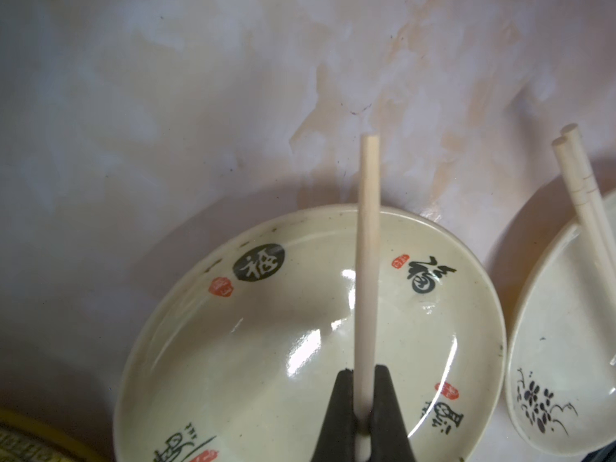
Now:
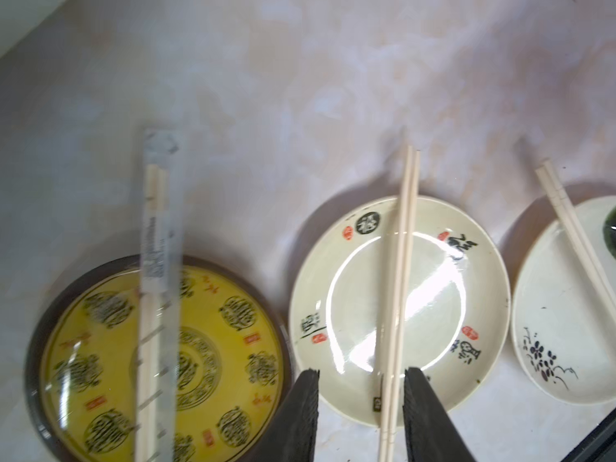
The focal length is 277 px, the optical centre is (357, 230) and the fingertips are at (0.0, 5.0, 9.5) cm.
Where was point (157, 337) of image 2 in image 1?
out of view
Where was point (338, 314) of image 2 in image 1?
[232, 413]
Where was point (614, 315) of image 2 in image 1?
out of view
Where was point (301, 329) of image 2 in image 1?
out of view
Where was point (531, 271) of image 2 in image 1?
[533, 296]
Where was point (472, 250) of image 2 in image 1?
[448, 278]
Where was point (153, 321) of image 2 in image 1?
out of view
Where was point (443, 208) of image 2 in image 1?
[399, 222]
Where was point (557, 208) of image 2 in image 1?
[580, 207]
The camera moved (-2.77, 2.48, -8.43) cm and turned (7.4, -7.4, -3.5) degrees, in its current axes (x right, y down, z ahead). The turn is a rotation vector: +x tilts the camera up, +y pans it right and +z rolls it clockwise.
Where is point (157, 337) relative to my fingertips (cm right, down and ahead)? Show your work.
Same point in image 1: out of view, so can't triangulate
Depth ≈ 15.8 cm
Right of the camera ≈ -11.4 cm
Down from the camera ≈ 5.7 cm
Offset = (right, down, depth) - fingertips = (-11.4, 5.7, 15.8) - (0.0, 5.0, 9.5) = (-11.4, 0.7, 6.3) cm
Between the fingers? no
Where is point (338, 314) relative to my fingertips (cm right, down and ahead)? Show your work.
Same point in image 1: (232, 413)
Lens distortion: small
With the camera's turn undone = (232, 413) rotated by (-7.4, 7.4, 3.5) degrees = (251, 450)
Disparity in y = 450 - 314 = 136 px
Pixels from centre = 450 - 230 = 220 px
Depth = (focal length * move down - pixels from centre * move ahead) / disparity = (277 * 2.48 - 220 * (-8.43)) / 136 = (686.96 - (-1854.6)) / 136 = 2541.56 / 136 = 18.7 cm
Right of the camera ≈ -1.2 cm
Down from the camera ≈ 5.3 cm
Offset = (right, down, depth) - fingertips = (-1.2, 5.3, 18.7) - (0.0, 5.0, 9.5) = (-1.2, 0.3, 9.2) cm
Between the fingers? no
